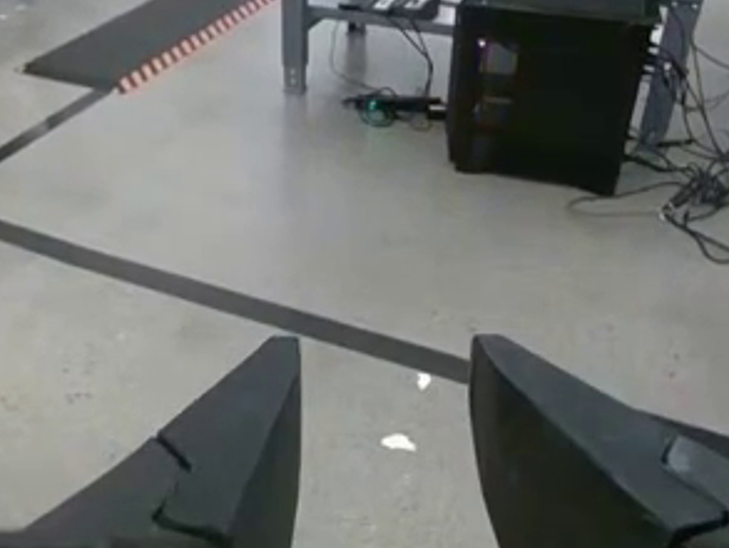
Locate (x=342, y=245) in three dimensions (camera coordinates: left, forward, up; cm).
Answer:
(5.9, 196.8, 7.2)

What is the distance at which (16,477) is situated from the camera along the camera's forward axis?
138.2 cm

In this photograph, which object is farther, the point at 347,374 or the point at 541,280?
the point at 541,280

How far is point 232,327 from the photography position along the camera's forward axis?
67.75 inches

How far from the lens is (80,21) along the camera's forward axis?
3127 millimetres

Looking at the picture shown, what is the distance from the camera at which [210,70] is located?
2764mm

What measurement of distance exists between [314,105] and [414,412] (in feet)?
4.336

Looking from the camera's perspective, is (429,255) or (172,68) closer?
(429,255)

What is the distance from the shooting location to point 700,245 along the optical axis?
201.9 centimetres

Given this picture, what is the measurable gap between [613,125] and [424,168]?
1.687ft

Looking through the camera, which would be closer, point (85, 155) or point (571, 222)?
point (571, 222)

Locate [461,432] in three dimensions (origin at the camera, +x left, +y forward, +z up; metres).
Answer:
(-0.176, 1.520, -0.290)

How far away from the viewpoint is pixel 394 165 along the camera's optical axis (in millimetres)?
2281

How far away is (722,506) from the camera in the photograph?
64mm

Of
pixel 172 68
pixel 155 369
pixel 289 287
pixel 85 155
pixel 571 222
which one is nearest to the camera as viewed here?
pixel 155 369

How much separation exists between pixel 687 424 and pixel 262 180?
1.218m

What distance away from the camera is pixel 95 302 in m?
1.760

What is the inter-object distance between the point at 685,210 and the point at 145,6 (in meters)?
2.298

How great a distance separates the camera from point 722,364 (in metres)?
1.692

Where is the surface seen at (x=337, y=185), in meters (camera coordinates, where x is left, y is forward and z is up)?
(0.079, 2.187, 0.243)

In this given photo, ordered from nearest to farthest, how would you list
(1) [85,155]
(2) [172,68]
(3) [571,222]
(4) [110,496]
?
(4) [110,496], (3) [571,222], (1) [85,155], (2) [172,68]

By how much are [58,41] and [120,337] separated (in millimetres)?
1773

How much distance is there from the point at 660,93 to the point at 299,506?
143.6 cm
